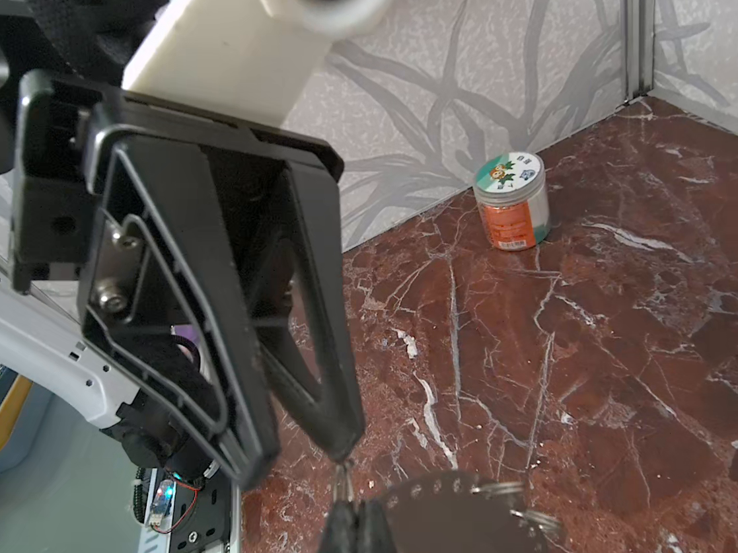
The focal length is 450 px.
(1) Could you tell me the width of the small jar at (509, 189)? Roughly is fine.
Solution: 78 mm
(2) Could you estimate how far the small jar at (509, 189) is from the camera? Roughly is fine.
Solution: 523 mm
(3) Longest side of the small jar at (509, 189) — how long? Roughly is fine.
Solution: 113 mm
